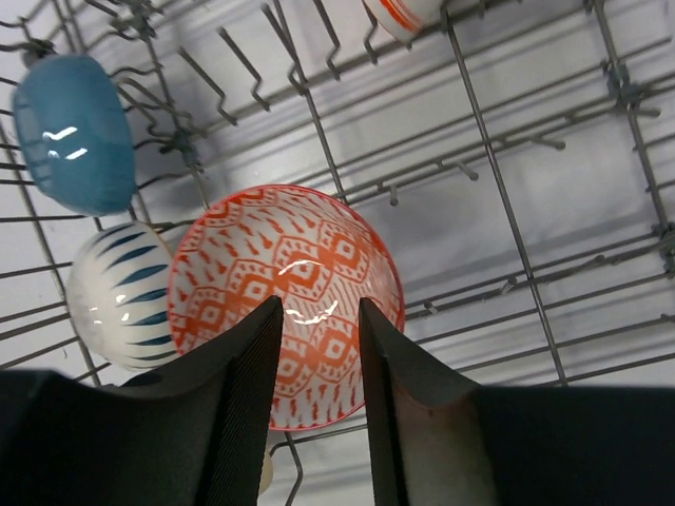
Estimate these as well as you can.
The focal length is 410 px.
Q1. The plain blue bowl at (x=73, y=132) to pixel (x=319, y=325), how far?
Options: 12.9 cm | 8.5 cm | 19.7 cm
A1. 19.7 cm

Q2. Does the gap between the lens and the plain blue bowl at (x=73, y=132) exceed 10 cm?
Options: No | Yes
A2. Yes

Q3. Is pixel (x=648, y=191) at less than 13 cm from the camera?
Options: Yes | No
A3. No

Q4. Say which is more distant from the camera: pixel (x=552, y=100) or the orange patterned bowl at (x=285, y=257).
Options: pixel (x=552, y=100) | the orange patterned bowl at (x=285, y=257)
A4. pixel (x=552, y=100)

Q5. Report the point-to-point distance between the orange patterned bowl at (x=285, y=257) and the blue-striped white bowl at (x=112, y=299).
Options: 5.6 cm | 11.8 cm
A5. 11.8 cm

